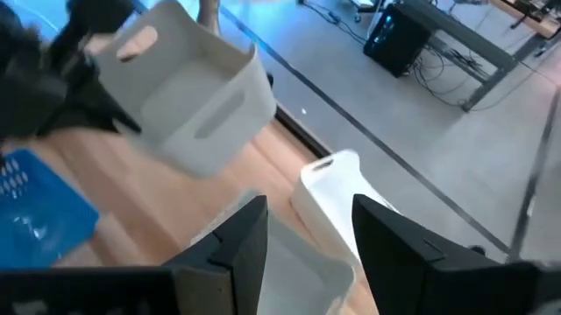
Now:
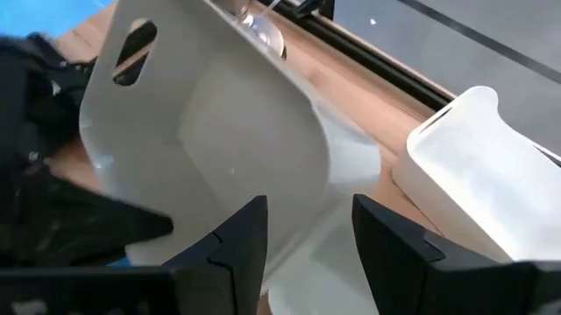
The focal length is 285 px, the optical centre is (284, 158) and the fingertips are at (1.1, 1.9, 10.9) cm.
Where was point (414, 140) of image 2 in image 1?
[308, 178]
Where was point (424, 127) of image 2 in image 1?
[312, 169]
